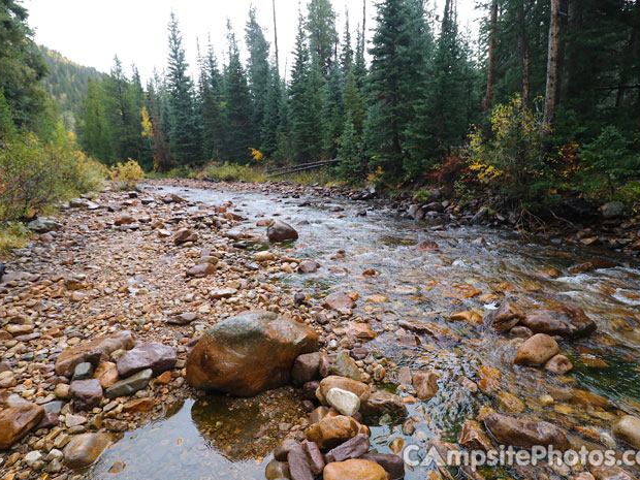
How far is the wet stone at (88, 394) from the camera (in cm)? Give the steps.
Endpoints: (69, 392), (103, 392)
Actual span ~ 28.6 cm
Span in pixels = 103 - 69 = 34 px
Focal length ~ 310 px
Depth = focal length * actual span / span in pixels = 310 * 28.6 / 34 = 260.8 cm
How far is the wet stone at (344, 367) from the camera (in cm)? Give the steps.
Endpoints: (331, 368), (359, 368)
Actual span ~ 27.4 cm
Span in pixels = 359 - 331 = 28 px
Depth = focal length * actual span / span in pixels = 310 * 27.4 / 28 = 303.4 cm
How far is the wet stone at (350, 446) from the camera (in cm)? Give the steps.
Endpoints: (325, 462), (368, 437)
Actual span ~ 34.2 cm
Span in pixels = sqrt((368 - 325)**2 + (462 - 437)**2) = 50 px
Depth = focal length * actual span / span in pixels = 310 * 34.2 / 50 = 212.0 cm
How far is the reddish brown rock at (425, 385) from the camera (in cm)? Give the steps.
Endpoints: (424, 370), (424, 400)
Actual span ~ 28.8 cm
Span in pixels = 400 - 370 = 30 px
Depth = focal length * actual span / span in pixels = 310 * 28.8 / 30 = 297.6 cm
